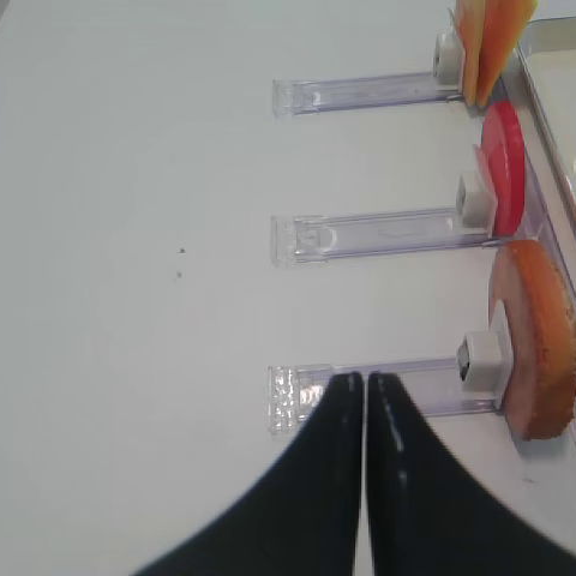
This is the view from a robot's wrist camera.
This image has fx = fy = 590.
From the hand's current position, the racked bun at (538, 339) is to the right.
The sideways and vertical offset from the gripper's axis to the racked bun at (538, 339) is 0.077 m to the right and 0.053 m down.
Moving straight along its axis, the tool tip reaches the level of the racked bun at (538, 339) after 0.120 m.
